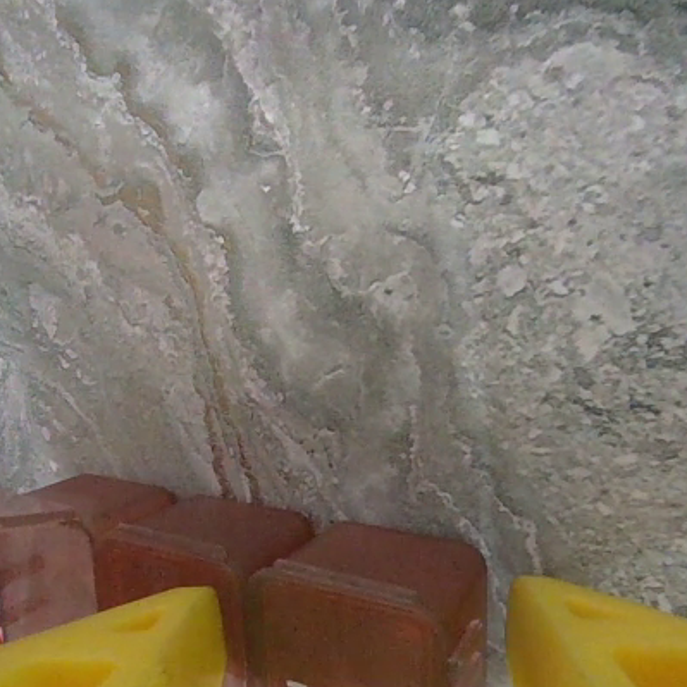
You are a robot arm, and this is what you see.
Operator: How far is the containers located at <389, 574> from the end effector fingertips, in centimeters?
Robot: About 1.0 cm.
